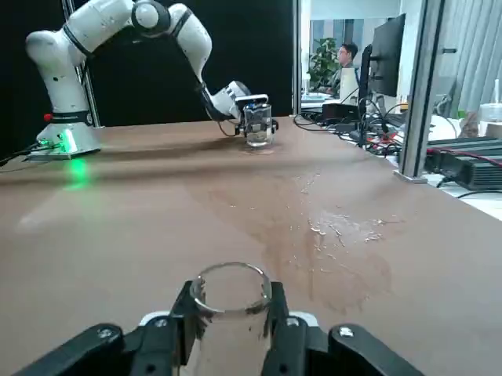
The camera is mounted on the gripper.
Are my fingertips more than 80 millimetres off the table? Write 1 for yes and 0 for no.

1

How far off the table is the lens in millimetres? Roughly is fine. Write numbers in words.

two hundred forty-six millimetres

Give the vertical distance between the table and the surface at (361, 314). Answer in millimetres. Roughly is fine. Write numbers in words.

zero millimetres

